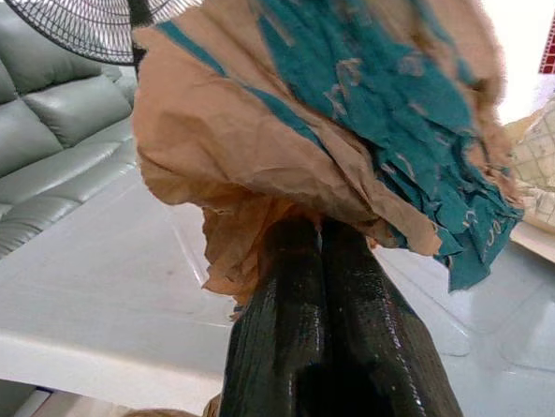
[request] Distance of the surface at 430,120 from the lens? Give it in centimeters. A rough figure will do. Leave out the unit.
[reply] 8
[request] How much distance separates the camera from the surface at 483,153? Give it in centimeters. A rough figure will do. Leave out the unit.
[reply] 9
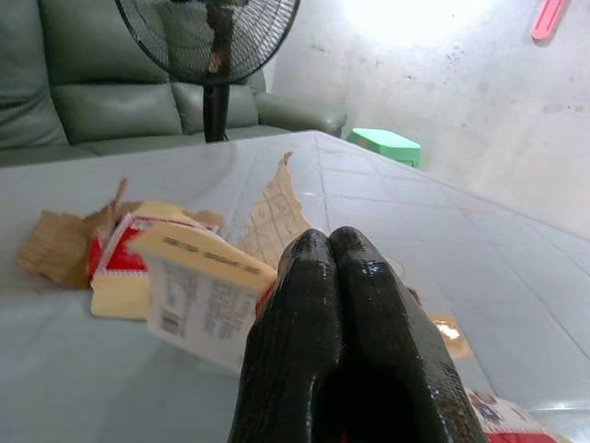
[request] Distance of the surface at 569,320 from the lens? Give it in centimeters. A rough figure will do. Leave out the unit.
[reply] 36
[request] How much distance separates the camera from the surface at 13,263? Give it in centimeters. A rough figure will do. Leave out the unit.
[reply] 28
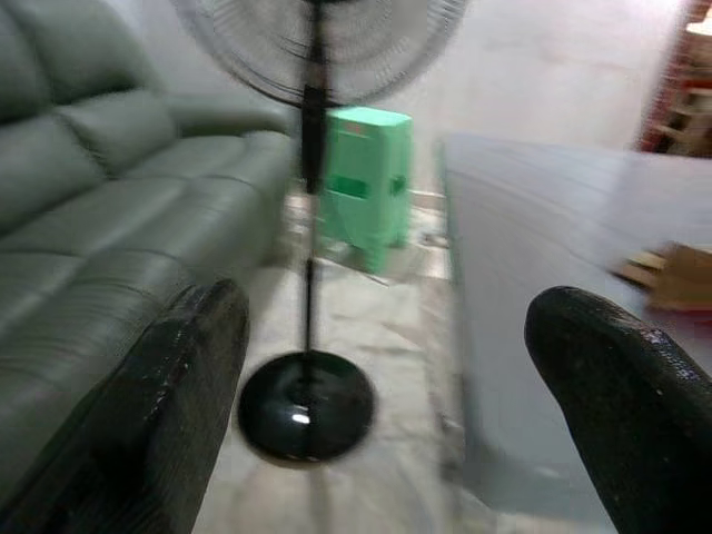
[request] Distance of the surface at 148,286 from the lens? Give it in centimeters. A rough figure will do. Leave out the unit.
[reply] 87
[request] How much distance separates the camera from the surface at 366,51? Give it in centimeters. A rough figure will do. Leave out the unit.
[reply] 70
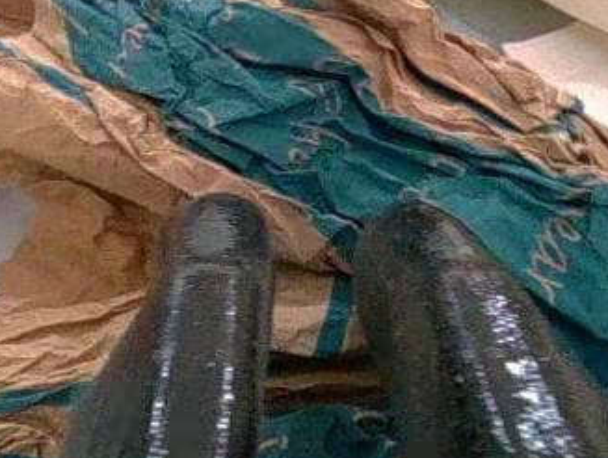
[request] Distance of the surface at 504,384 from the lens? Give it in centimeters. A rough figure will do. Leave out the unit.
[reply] 6
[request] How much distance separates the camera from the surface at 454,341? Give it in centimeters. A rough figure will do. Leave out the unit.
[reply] 7
